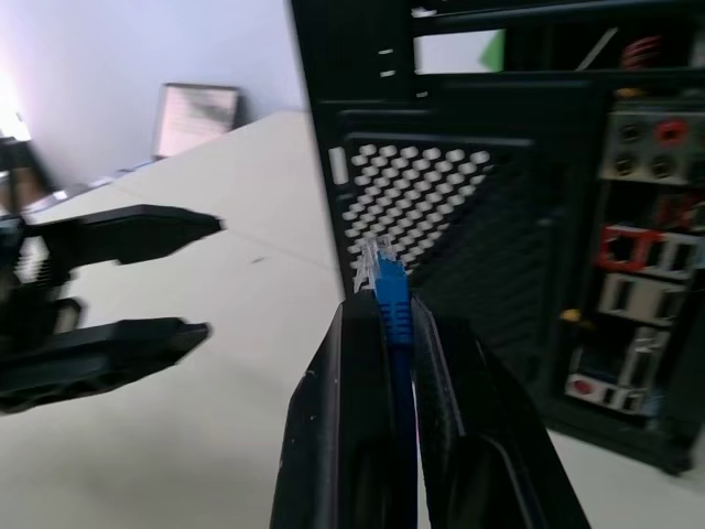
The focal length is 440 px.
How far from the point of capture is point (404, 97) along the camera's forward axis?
18.6 centimetres

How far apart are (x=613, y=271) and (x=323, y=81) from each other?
0.153 meters

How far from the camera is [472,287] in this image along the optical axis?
0.732 feet

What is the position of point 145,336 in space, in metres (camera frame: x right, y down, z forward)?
(-0.073, 0.026, 0.157)

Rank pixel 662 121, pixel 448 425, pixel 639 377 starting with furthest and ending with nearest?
1. pixel 639 377
2. pixel 662 121
3. pixel 448 425

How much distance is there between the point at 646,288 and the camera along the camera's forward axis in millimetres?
179

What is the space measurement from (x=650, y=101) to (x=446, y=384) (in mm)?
139

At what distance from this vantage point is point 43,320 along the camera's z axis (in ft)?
0.579

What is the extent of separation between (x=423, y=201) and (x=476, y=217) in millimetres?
26

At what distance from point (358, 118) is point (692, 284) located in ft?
0.511

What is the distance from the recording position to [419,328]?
0.263ft

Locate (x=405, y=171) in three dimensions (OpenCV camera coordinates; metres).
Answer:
(0.028, -0.045, 0.206)

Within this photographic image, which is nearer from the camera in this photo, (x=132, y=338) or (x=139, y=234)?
(x=132, y=338)

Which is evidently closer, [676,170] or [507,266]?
[676,170]

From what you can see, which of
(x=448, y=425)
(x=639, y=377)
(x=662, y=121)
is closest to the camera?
(x=448, y=425)

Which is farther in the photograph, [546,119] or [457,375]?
[546,119]

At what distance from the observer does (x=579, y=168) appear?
166mm

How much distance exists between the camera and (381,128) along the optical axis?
0.656ft

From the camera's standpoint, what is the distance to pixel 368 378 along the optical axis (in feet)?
0.217

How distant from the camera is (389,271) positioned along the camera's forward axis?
10.2cm

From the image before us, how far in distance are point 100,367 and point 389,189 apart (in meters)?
0.147

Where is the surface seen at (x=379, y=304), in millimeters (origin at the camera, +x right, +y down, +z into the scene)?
(7, 8, 89)
